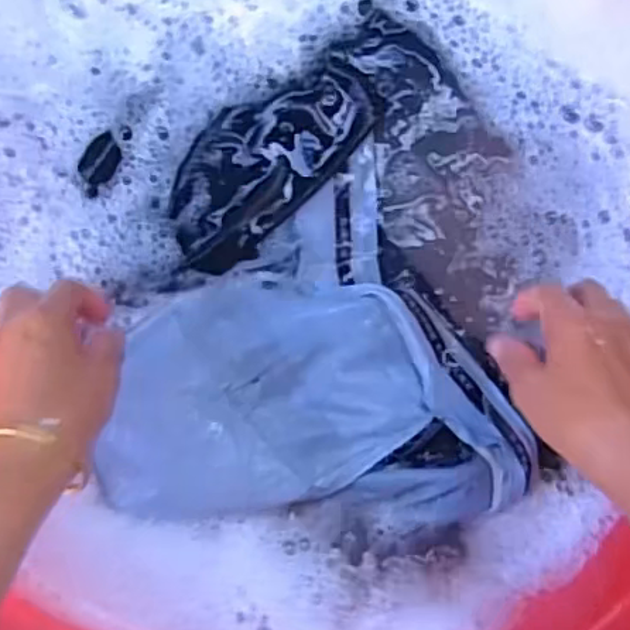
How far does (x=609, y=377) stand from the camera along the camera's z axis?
403 millimetres

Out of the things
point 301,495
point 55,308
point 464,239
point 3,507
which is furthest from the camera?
point 464,239

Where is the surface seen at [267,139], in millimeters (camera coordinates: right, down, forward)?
(-33, -124, 555)

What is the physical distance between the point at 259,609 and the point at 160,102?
1.144 ft

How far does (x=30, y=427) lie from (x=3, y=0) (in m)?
0.32

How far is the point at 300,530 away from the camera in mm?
533

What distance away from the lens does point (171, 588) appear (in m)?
0.51

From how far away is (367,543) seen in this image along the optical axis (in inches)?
21.13

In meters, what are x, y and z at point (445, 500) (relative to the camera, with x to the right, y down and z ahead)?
(0.088, 0.124, 0.527)

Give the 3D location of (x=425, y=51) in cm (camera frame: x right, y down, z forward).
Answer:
(8.2, -19.4, 57.6)

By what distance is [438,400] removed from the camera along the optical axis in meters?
0.54

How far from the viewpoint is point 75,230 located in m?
0.54

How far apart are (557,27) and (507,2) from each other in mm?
41

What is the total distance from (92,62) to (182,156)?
0.09 metres

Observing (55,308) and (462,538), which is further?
(462,538)

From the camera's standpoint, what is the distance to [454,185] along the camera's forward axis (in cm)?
57.2

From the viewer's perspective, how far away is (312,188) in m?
0.56

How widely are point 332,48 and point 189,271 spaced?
190 mm

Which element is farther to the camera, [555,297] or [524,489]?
[524,489]

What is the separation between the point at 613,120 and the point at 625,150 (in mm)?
23

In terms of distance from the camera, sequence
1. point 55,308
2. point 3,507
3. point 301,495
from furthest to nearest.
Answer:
point 301,495 → point 55,308 → point 3,507

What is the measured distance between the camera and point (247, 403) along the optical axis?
0.52 m
